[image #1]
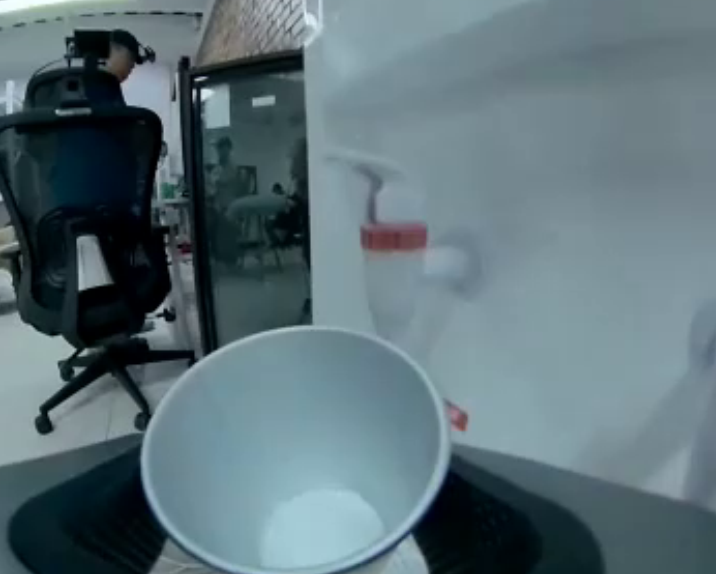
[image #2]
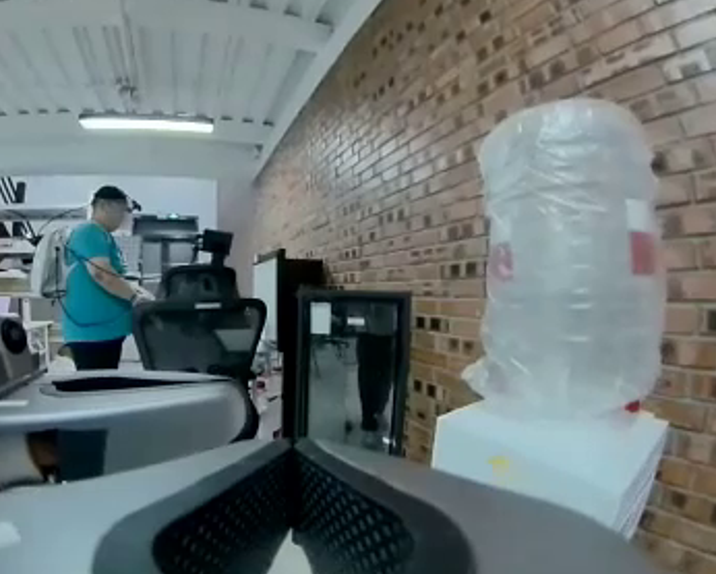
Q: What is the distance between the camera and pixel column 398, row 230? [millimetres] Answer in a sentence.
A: The picture puts pixel column 398, row 230 at a depth of 1230 mm.
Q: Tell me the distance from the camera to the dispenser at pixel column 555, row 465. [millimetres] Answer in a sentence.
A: The scene depth at the dispenser at pixel column 555, row 465 is 311 mm.
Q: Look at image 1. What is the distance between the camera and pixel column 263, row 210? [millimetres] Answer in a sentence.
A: The depth of pixel column 263, row 210 is 687 mm.
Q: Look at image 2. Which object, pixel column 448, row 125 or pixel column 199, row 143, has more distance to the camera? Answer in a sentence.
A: Of the pair pixel column 448, row 125 and pixel column 199, row 143, the one farther out is pixel column 199, row 143.
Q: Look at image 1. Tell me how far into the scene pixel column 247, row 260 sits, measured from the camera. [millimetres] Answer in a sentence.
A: In camera coordinates, pixel column 247, row 260 has a depth of 718 mm.
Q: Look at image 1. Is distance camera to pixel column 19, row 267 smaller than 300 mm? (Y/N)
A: N
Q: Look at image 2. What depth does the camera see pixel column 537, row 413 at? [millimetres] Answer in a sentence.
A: The depth of pixel column 537, row 413 is 409 mm.
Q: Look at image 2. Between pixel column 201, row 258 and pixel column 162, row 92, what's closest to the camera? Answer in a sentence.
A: Of pixel column 201, row 258 and pixel column 162, row 92, the one in front from the camera's view is pixel column 201, row 258.
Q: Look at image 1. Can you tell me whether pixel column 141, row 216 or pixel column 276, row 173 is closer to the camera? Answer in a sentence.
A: Pixel column 141, row 216 and pixel column 276, row 173 differ in depth, and the closer of them is pixel column 276, row 173.
